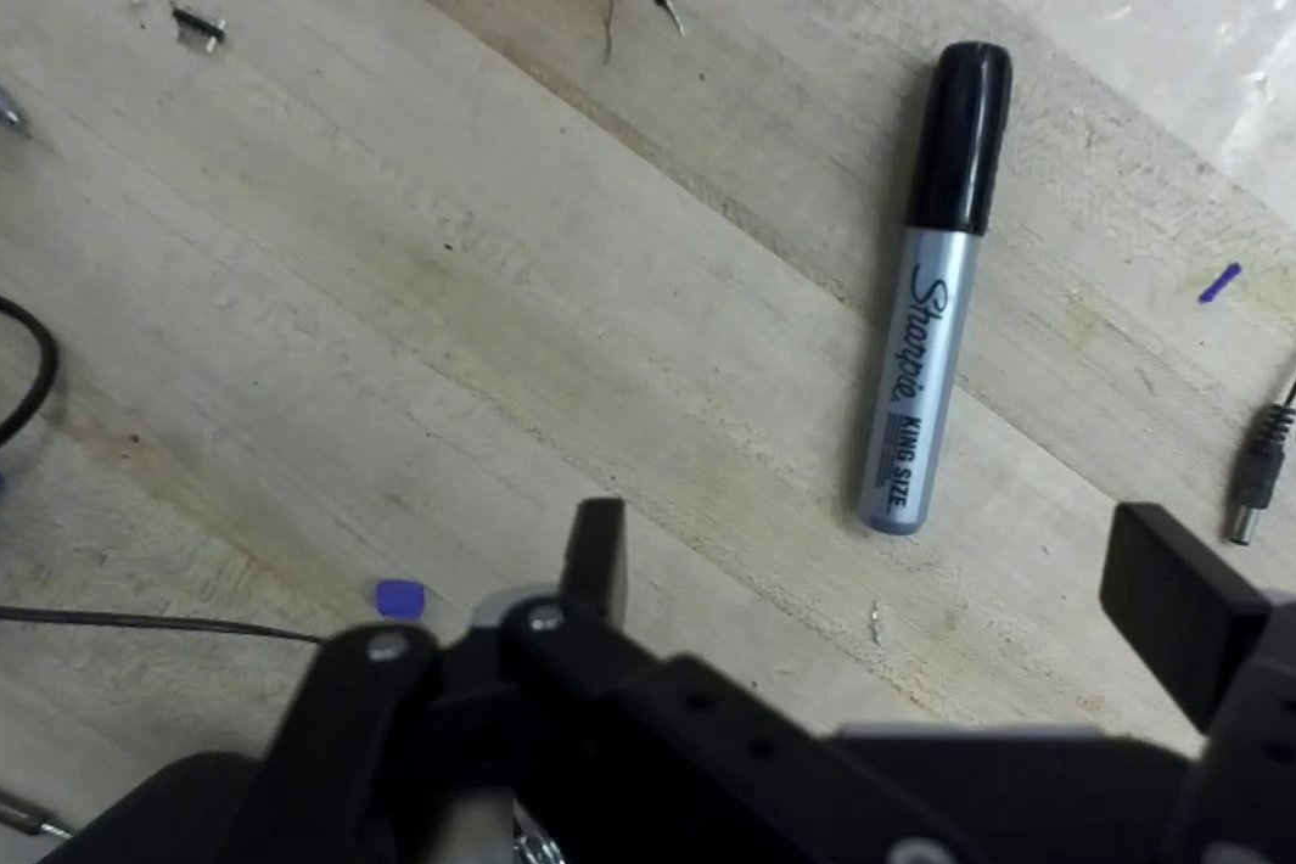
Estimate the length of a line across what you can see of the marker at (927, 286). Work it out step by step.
Actual size ≈ 1.9 cm
Edge pixels: (898, 281), (968, 294)
Size in pixels = √((968 - 898)² + (294 - 281)²) = 71 px
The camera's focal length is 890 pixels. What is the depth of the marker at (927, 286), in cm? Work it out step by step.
Depth = focal length · actual size / size in pixels = 890 · 1.9 / 71 = 23.8 cm
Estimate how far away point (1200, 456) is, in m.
0.27
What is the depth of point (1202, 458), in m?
0.27
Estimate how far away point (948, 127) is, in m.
0.24
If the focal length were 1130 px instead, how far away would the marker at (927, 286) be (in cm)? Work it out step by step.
Depth = focal length · actual size / size in pixels = 1130 · 1.9 / 71 = 30.2 cm
